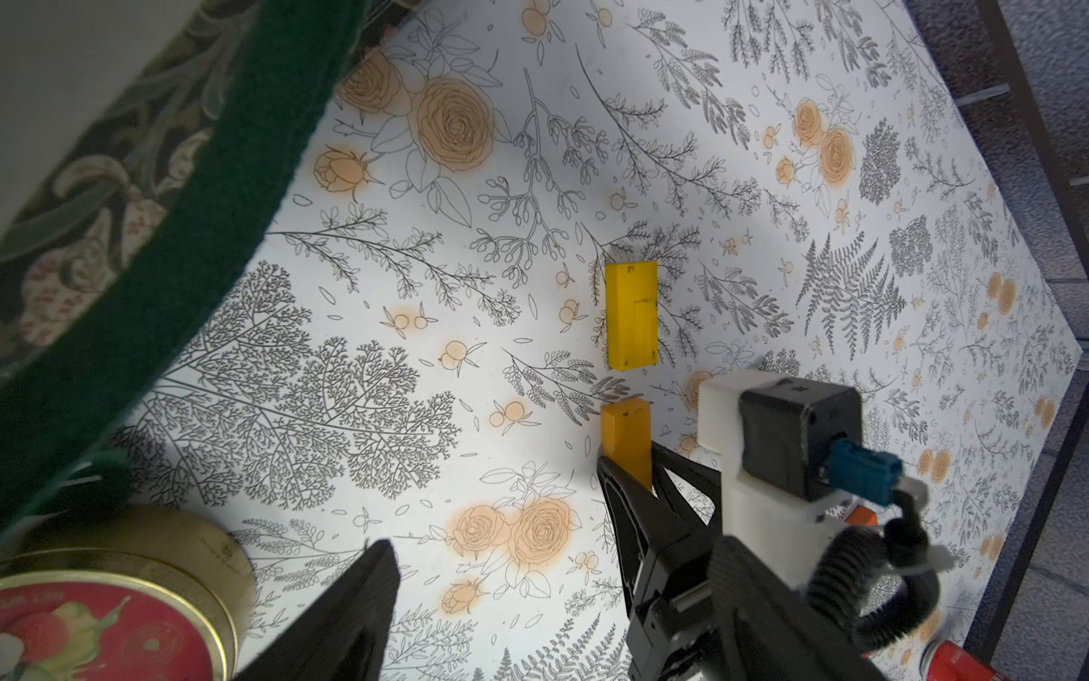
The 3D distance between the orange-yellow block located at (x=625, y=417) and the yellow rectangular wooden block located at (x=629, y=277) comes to eight centimetres.
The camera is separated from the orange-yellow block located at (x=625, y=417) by twenty-three centimetres.
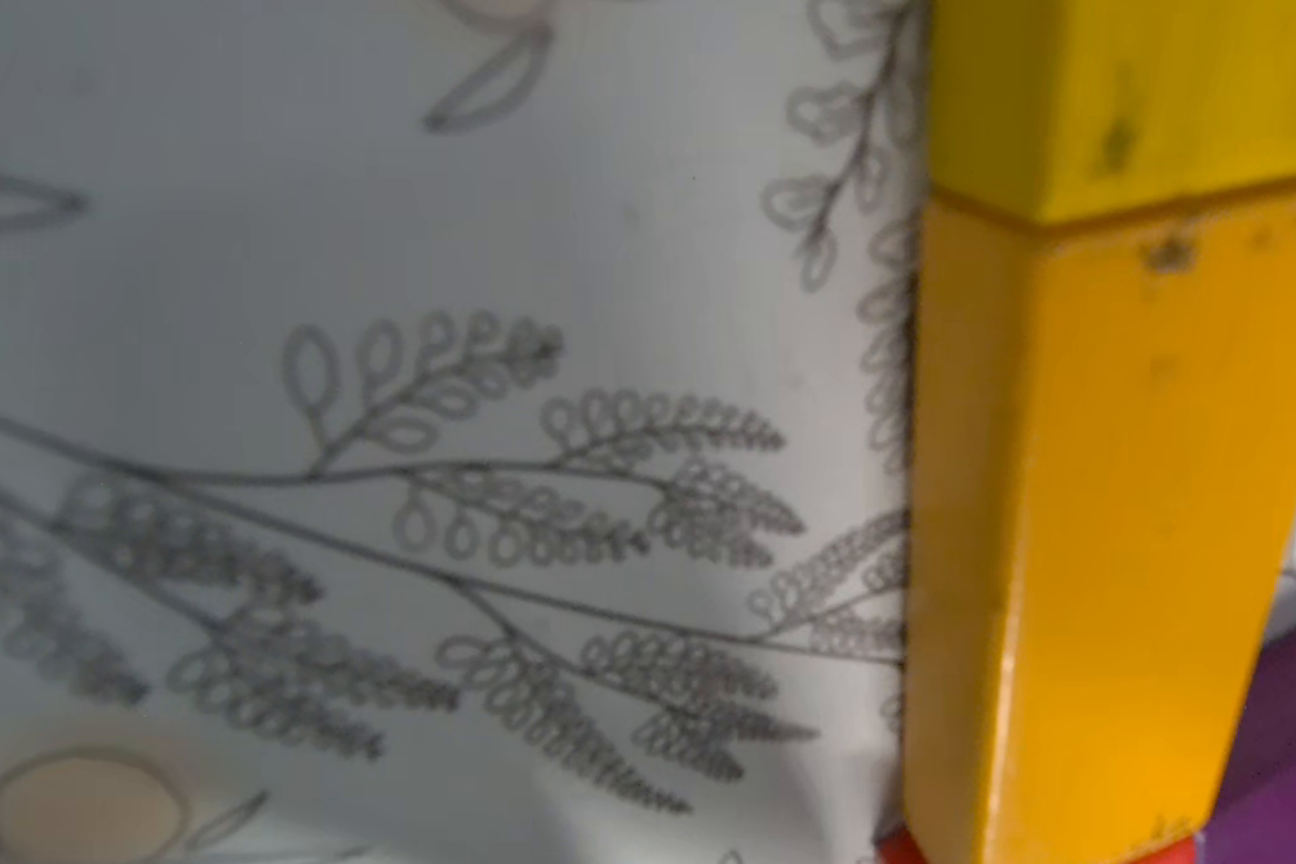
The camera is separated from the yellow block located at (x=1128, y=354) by six centimetres.
